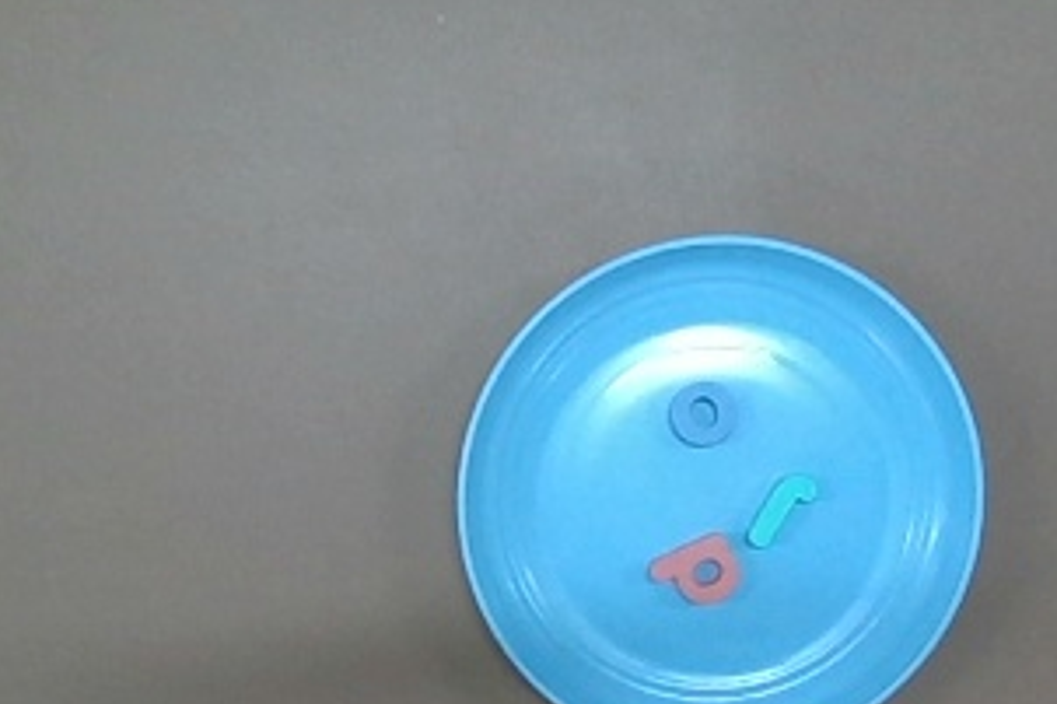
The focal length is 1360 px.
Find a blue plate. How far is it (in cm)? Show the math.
Position in the image: (722, 460)
Edge pixels: (460, 497), (981, 497)
Size in pixels = 981 - 460 = 521 px
Physical size ≈ 19.7 cm
Depth = focal length * physical size / size in pixels = 1360 * 19.7 / 521 = 51.4 cm
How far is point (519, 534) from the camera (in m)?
0.520
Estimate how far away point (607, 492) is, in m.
0.525
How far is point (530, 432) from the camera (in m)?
0.516
